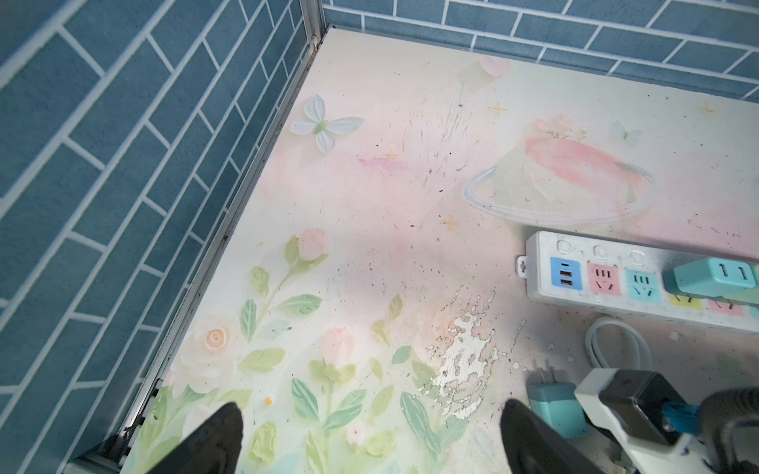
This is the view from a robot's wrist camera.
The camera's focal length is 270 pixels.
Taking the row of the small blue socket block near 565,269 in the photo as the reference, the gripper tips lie below it.
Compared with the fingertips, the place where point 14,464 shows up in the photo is lower.
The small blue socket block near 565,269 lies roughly 0.32m from the fingertips.
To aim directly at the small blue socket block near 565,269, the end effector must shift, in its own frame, down.
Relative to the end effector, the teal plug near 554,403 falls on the right.
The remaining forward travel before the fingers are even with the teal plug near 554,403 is 0.12m.
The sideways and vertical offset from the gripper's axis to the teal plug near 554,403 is 0.19m right and 0.16m down.
